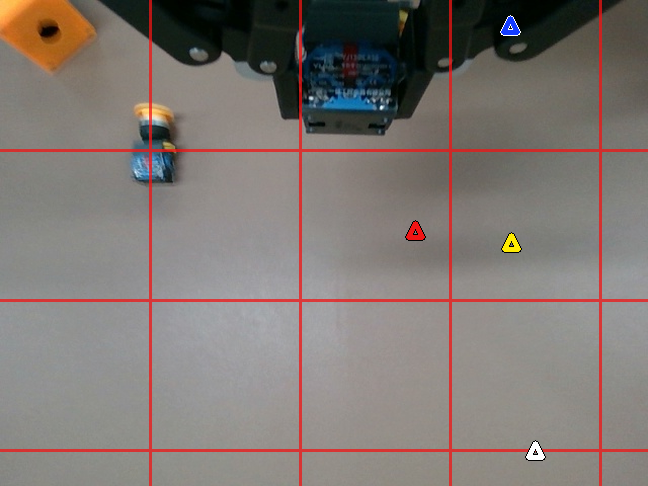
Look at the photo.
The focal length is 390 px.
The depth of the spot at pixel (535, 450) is 36.1 cm.
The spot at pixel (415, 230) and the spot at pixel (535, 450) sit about 23.3 cm from each other.
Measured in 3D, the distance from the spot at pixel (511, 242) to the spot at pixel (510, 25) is 32.1 cm.
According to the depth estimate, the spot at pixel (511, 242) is 38.7 cm from the camera.
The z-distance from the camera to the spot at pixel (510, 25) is 10.3 cm.
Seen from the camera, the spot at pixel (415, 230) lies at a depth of 39.5 cm.
